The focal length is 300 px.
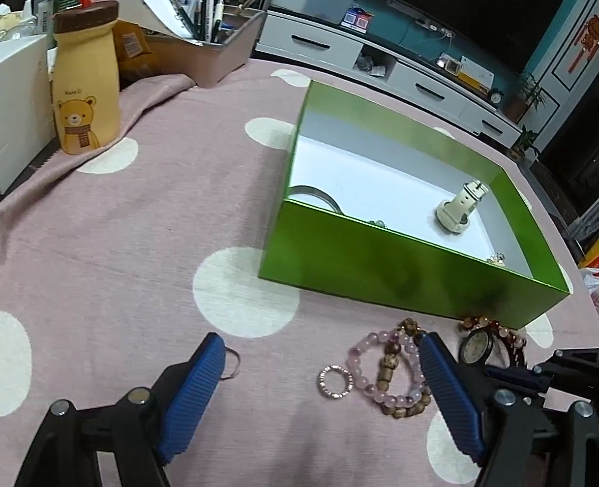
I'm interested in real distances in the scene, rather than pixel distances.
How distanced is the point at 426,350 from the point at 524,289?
0.526 feet

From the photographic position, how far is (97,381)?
128 mm

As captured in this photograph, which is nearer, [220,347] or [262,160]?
[220,347]

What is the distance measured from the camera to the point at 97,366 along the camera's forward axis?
0.439 feet

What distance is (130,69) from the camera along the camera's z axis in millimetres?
296

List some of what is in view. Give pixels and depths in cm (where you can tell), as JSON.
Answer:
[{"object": "TV cabinet", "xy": [395, 76], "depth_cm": 163.4}, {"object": "green box", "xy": [400, 268], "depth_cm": 18.5}, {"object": "black watch", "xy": [476, 350], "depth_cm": 20.3}, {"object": "plain ring", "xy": [230, 364]}, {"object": "yellow bear bottle", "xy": [83, 86]}, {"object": "cream watch", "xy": [462, 202], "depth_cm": 27.8}]

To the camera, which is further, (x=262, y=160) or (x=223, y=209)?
(x=262, y=160)

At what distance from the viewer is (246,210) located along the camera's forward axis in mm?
243

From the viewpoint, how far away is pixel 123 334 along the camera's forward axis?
15.2 centimetres

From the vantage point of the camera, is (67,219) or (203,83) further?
(203,83)

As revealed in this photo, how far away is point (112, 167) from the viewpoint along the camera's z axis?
0.226m

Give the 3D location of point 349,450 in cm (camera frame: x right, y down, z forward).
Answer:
(2.8, 12.2, 14.6)

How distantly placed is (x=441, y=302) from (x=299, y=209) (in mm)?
138

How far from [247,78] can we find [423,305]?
40.3cm

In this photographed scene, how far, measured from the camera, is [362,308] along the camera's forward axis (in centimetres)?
21.5

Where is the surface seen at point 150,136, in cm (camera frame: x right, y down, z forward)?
(-15.3, -11.0, 26.8)

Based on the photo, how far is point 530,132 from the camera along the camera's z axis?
1.957 m

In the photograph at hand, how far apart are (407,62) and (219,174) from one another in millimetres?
1824
